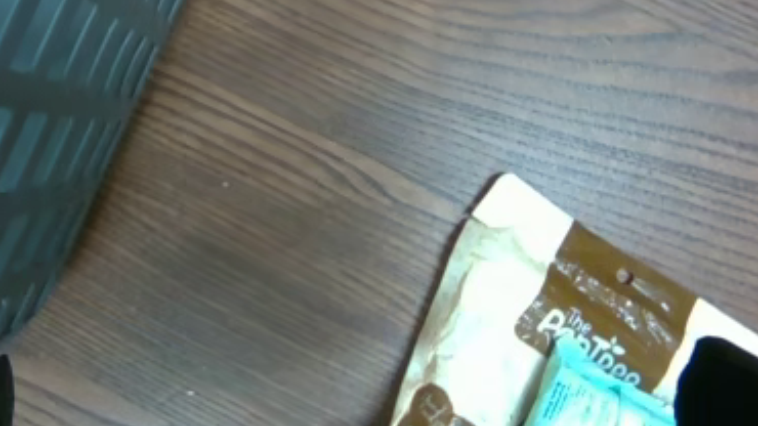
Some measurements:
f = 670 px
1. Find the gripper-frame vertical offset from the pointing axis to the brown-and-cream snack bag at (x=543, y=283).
12.3 centimetres down
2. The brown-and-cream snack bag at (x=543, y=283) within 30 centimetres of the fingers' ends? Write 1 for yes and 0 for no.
1
